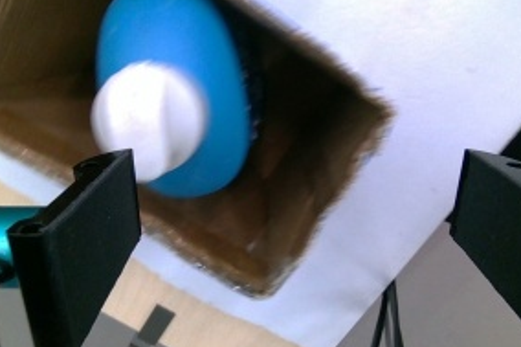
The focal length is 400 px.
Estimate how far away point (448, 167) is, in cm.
31.7
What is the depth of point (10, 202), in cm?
35.5
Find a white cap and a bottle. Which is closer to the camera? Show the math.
White cap: at (147, 122), depth: about 10.8 cm
Bottle: at (178, 52), depth: about 13.0 cm
Compare the depths: 10.8 < 13.0
Closer to the camera: white cap
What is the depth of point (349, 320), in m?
0.36
